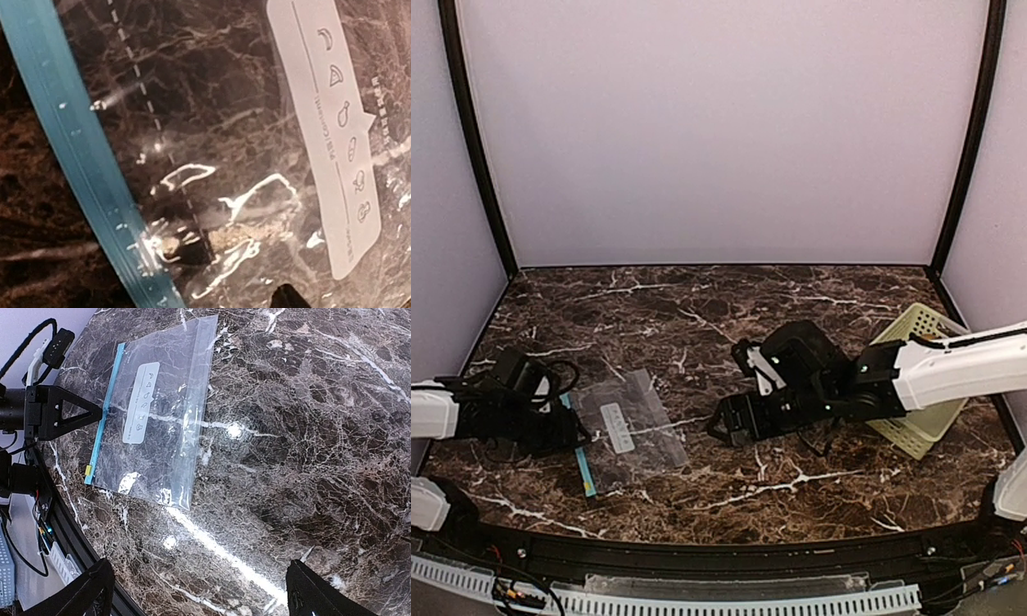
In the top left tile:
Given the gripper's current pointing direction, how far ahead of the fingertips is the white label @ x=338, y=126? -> 4.9 centimeters.
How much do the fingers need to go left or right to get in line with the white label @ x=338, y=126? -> Right 5.4 centimeters.
